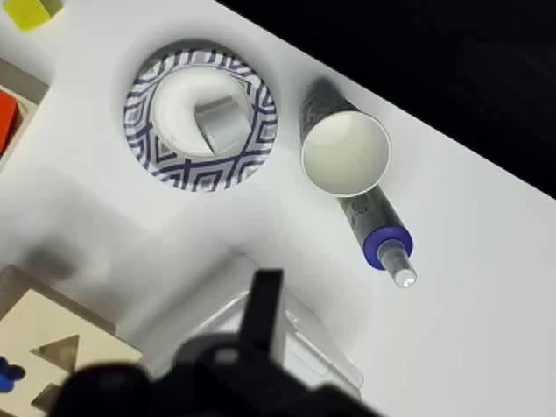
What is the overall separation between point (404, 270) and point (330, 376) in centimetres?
21.6

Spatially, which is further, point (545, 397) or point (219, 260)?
point (545, 397)

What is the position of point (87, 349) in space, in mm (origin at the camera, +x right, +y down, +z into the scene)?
(-187, 141, 655)

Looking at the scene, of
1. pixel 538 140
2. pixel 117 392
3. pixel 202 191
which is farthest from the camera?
pixel 538 140

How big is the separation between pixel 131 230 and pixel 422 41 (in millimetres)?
1008

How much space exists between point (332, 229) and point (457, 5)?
0.930 meters

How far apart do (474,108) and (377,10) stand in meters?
0.358

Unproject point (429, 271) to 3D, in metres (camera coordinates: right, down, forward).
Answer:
(0.200, 0.083, 0.830)

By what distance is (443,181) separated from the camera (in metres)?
0.770

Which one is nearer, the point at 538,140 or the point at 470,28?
the point at 470,28

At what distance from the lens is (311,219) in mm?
771

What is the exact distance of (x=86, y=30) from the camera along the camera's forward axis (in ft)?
2.107

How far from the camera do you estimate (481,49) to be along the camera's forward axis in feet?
5.019

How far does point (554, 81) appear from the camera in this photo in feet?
5.204

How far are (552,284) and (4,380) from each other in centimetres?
69.1

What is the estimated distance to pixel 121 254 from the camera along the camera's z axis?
756 mm

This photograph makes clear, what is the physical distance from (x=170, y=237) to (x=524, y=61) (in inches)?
45.45

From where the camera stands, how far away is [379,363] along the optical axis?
89.0cm

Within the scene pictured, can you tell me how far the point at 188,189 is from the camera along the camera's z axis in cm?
69.6

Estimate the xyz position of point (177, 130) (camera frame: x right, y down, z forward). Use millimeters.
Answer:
(-105, -82, 693)

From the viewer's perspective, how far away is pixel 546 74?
1575 millimetres

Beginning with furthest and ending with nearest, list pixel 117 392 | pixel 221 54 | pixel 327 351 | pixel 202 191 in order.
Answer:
pixel 327 351
pixel 202 191
pixel 221 54
pixel 117 392

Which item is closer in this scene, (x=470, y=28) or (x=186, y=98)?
(x=186, y=98)
